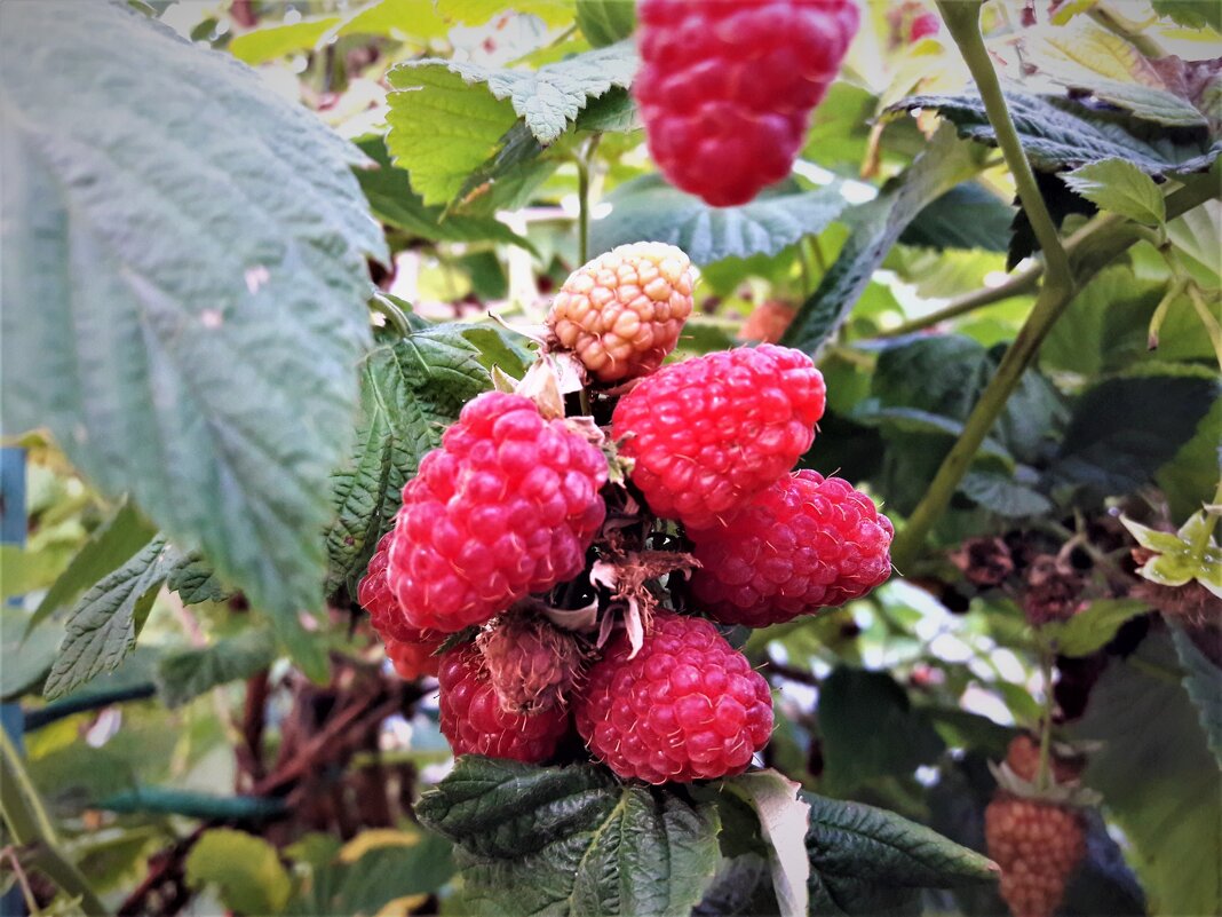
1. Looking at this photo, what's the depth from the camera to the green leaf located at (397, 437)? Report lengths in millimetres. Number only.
154
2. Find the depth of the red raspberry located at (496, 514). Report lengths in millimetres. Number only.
120
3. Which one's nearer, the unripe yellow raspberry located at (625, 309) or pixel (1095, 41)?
unripe yellow raspberry located at (625, 309)
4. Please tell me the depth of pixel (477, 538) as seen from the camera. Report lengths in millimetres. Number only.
120
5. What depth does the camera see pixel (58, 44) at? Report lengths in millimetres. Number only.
116
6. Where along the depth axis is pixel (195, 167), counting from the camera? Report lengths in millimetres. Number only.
113
